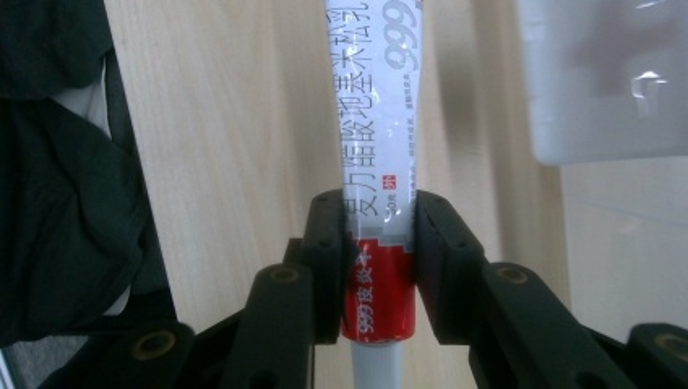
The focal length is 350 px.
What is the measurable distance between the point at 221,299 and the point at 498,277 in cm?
16.9

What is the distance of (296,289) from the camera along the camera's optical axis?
63 mm

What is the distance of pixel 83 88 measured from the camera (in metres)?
0.261

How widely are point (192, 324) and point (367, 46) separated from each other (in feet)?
0.606

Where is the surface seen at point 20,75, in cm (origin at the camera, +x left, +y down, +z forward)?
(22.9, -8.4, 24.8)

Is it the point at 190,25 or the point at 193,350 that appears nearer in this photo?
the point at 193,350

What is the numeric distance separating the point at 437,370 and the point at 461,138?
0.440 ft

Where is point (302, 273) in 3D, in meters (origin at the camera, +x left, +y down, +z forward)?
(0.008, 0.015, 0.068)

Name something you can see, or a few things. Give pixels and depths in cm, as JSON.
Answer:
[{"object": "dark sleeve", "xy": [65, 185], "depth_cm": 27.1}]

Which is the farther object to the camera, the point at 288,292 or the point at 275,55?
the point at 275,55

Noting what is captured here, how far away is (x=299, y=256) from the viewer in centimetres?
7.7

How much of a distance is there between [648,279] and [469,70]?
6.10 inches

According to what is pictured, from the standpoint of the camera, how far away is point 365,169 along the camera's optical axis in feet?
0.260

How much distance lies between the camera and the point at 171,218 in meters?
0.189

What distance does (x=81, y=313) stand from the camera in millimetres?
301

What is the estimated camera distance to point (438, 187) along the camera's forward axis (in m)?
0.187

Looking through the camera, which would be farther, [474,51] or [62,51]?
[62,51]

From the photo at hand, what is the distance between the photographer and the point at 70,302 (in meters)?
0.290
